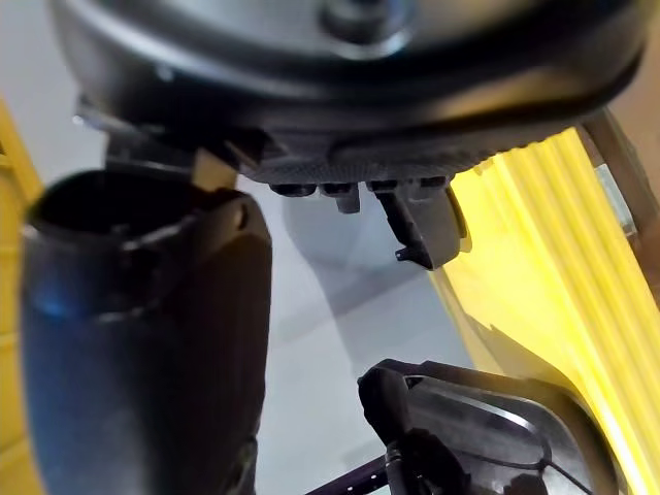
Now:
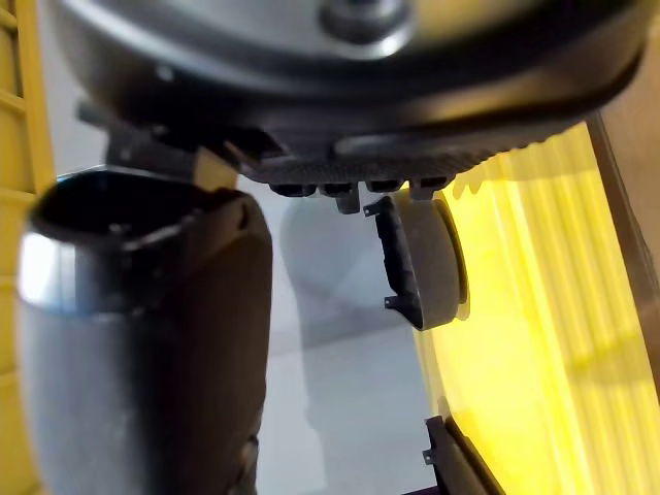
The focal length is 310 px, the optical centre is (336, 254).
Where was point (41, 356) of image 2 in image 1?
moved
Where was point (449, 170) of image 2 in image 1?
on the gripper
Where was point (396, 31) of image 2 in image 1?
moved
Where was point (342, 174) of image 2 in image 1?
on the gripper
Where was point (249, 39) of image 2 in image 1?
moved
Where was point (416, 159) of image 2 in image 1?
on the gripper
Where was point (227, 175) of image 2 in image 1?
on the gripper
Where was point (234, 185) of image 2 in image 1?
on the gripper
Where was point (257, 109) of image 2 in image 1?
on the gripper
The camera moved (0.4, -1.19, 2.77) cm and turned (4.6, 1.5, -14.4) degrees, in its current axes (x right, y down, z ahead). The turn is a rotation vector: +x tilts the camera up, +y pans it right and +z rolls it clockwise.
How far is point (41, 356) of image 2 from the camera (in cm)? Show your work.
Match in image 1: it moved, so can't triangulate
Depth ≈ 3.8 cm
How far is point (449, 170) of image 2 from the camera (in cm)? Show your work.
Match in image 1: it moves with the camera, so can't triangulate
Depth ≈ 7.6 cm
